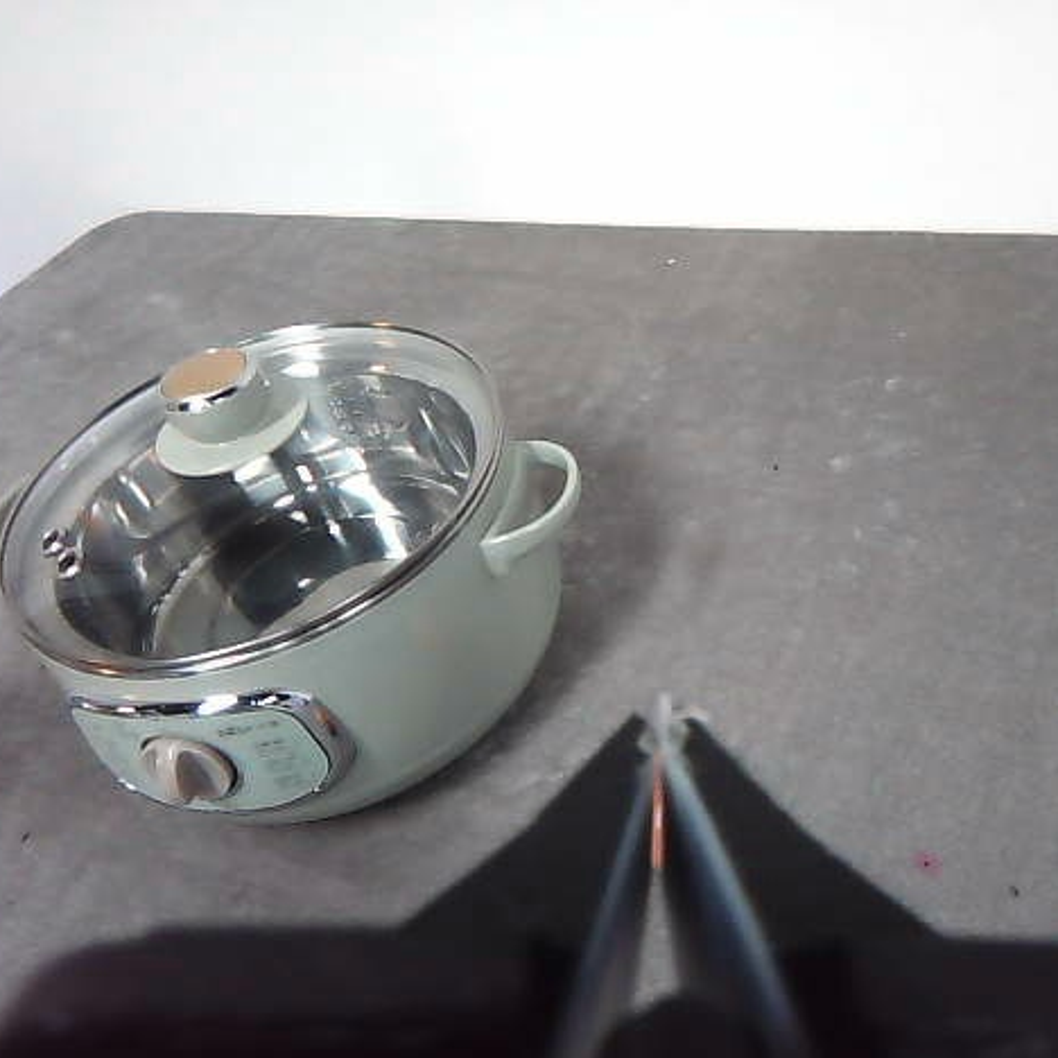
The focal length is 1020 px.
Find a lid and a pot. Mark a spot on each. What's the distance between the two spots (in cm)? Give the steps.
Lid: at (243, 503), depth ≈ 55.0 cm
Pot: at (279, 575), depth ≈ 57.2 cm
Gap in the image plane ≈ 4.1 cm
Depth gap = 57.2 − 55.0 = 2.2 cm
Total distance = √(gap in the image plane² + depth gap²) = √(4.1² + 2.2²) = 4.7 cm
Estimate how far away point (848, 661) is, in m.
0.52
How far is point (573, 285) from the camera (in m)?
0.81
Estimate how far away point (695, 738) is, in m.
0.12
